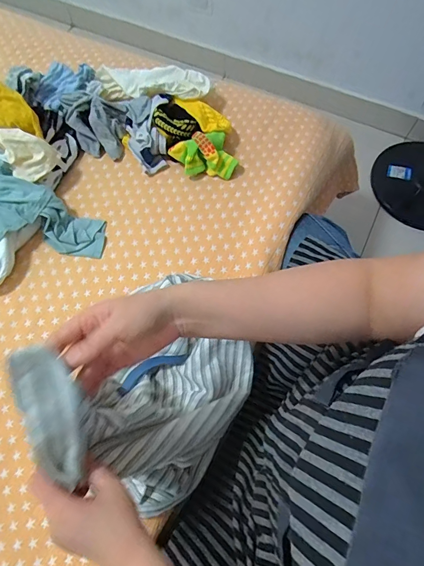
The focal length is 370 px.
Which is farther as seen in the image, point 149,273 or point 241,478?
point 149,273

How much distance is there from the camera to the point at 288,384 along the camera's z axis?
612mm

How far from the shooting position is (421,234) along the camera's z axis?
4.362 feet

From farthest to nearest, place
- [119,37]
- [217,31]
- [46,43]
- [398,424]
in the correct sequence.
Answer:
[119,37] > [217,31] > [46,43] > [398,424]

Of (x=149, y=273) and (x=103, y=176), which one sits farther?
(x=103, y=176)

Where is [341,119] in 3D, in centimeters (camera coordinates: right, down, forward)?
(56.3, -70.9, 158.3)

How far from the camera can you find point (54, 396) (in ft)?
1.09

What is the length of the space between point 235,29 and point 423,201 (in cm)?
101.4

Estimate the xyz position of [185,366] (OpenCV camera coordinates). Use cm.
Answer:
(-4.4, 13.8, 60.2)

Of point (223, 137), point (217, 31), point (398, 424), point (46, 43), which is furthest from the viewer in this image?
point (217, 31)

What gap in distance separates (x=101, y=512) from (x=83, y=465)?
0.05m

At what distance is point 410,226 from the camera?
1.34 meters

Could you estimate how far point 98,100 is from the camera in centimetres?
79.3

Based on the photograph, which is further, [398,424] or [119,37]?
[119,37]

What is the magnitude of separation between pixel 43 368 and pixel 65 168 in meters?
0.58

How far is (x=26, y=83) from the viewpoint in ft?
2.54

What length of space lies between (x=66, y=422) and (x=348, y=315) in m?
0.29

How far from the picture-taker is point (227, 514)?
1.709ft

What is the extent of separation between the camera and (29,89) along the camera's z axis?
78.3 centimetres

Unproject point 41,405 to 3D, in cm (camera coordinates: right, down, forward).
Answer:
(-15.2, 10.9, 32.7)

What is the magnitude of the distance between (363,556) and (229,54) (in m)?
1.80

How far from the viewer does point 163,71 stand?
0.82 m

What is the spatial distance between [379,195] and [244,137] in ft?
2.58
